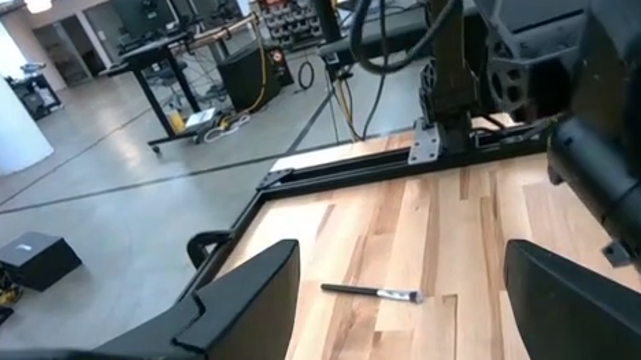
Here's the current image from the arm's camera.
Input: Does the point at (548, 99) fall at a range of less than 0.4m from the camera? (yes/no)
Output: yes
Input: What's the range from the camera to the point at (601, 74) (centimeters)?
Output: 17cm
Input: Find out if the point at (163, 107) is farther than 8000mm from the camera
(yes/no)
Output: no
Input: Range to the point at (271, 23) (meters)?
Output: 5.71m
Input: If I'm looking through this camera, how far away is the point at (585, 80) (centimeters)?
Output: 18cm
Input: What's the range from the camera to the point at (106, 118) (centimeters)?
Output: 600cm
